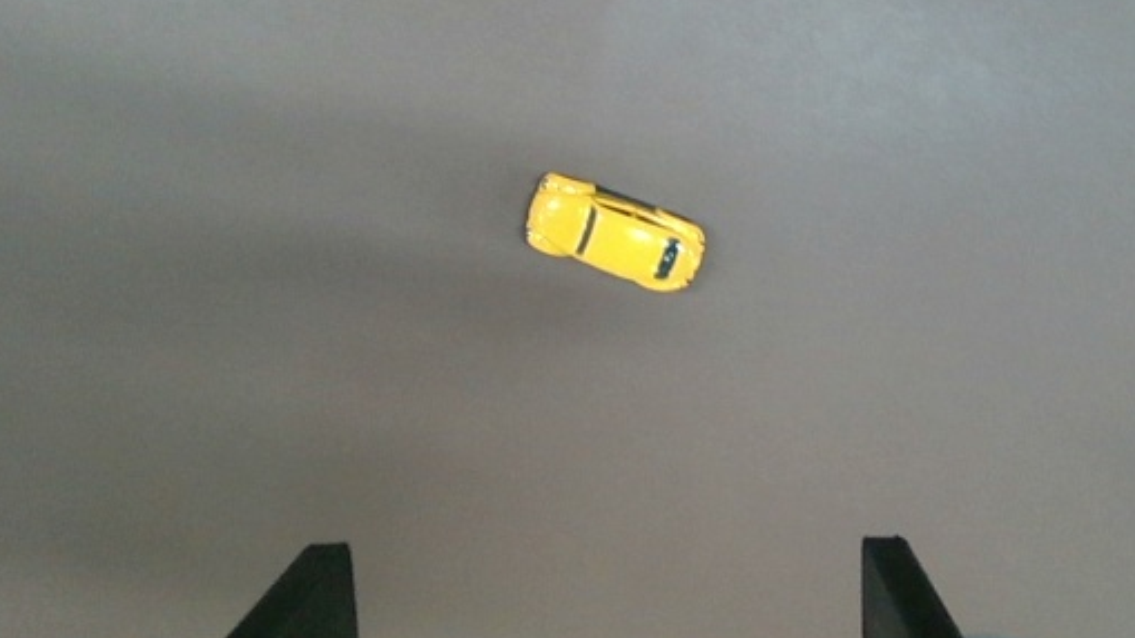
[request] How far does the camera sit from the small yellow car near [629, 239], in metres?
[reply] 0.485
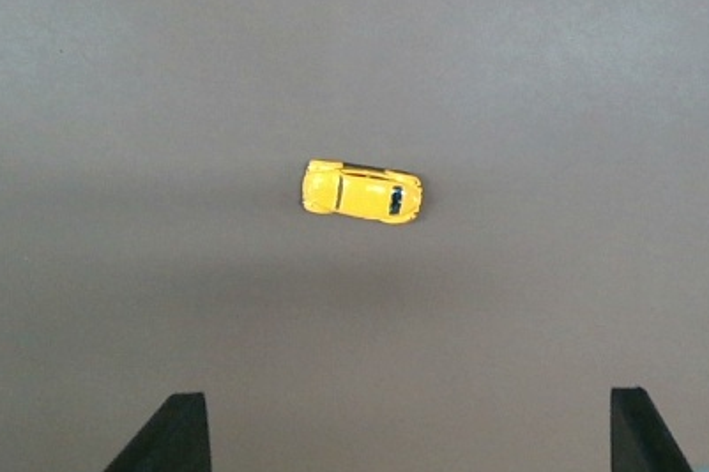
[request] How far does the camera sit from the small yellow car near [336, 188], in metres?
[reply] 0.582
